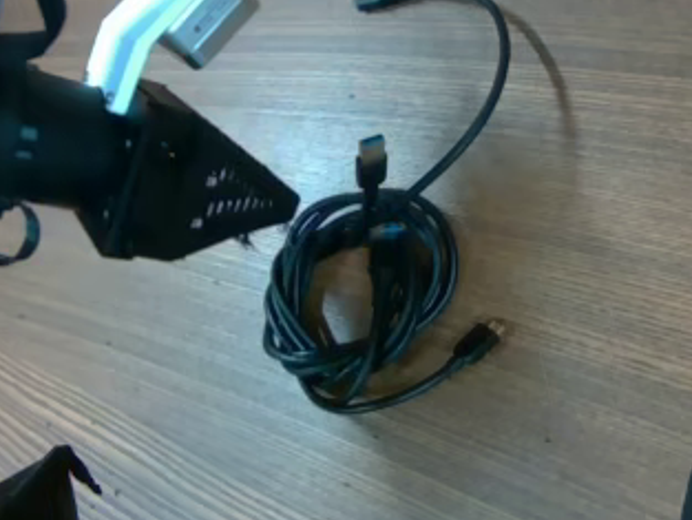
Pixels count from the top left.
How far does the camera sit from the spot at pixel (628, 202)? A rough figure will do. Say it as you would aloud. -> three hundred fifty-three millimetres
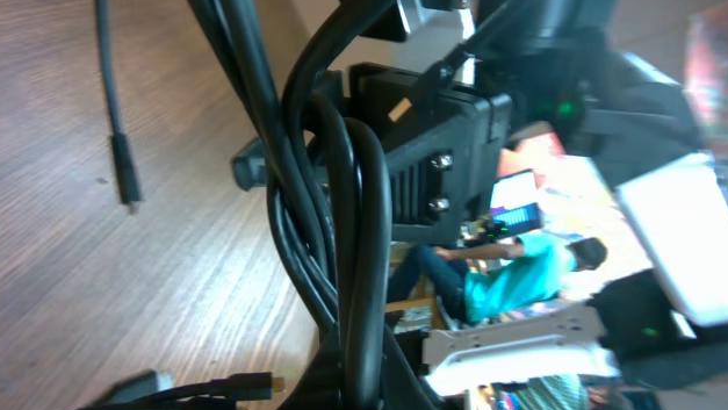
How far does the camera sit from the spot at pixel (15, 250)? A rough figure will do. Say it as you would aloud. -> two hundred thirty-seven millimetres
